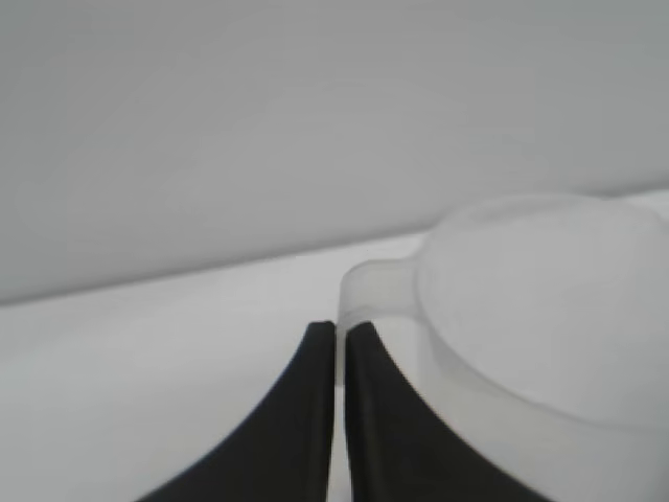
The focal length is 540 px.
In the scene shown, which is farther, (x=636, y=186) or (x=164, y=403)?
(x=636, y=186)

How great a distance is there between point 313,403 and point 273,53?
23.9 cm

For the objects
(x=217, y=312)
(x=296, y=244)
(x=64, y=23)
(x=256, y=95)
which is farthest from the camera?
(x=296, y=244)

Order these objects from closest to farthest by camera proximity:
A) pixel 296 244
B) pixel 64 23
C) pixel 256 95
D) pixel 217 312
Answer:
1. pixel 64 23
2. pixel 256 95
3. pixel 217 312
4. pixel 296 244

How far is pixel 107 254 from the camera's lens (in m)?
0.365

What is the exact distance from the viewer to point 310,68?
29.5 centimetres

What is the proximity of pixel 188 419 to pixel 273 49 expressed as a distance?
198 mm

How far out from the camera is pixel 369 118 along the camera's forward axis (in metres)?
0.319

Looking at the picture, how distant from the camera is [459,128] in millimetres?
330

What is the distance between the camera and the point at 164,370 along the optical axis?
0.308m

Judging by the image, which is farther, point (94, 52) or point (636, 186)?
point (636, 186)

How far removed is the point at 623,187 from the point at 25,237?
401 millimetres

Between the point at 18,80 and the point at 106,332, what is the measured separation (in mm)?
155

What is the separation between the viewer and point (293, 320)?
0.323 meters

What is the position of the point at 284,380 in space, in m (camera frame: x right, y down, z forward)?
(-0.010, 0.025, 0.093)

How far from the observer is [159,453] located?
265mm

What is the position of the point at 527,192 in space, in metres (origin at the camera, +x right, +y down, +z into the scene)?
(0.125, -0.028, 0.371)

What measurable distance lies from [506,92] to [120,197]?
24.1 cm

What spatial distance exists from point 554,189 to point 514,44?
0.114 meters

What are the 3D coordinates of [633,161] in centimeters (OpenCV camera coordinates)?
(19.4, -4.8, 36.5)

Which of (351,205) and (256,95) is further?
(351,205)

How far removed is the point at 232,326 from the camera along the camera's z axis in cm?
32.7

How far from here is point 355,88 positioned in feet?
1.003
